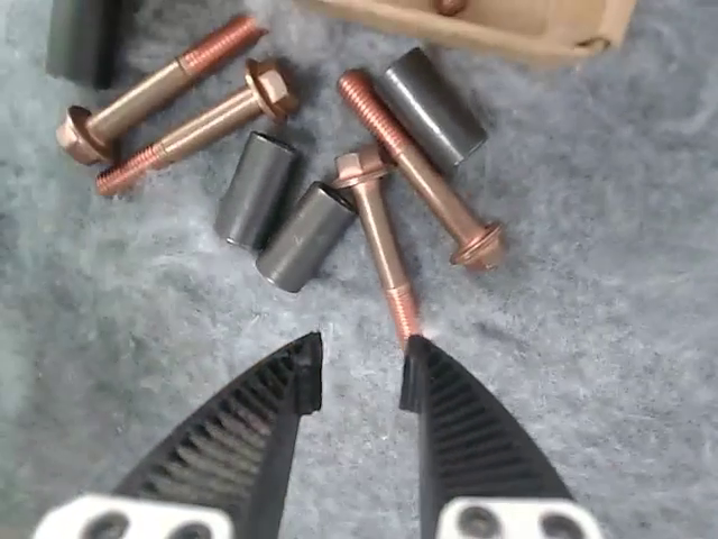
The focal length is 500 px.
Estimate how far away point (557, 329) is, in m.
0.175
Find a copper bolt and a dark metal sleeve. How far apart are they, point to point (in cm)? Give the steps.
Copper bolt: at (85, 134), depth ≈ 16.4 cm
Dark metal sleeve: at (434, 115), depth ≈ 15.0 cm
Gap in the image plane ≈ 11.1 cm
Depth gap = 16.4 - 15.0 = 1.4 cm
Distance = sqrt(gap in the image plane^2 + depth gap^2) = sqrt(11.1^2 + 1.4^2) = 11.2 cm
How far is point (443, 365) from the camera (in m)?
0.118
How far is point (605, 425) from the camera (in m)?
0.181
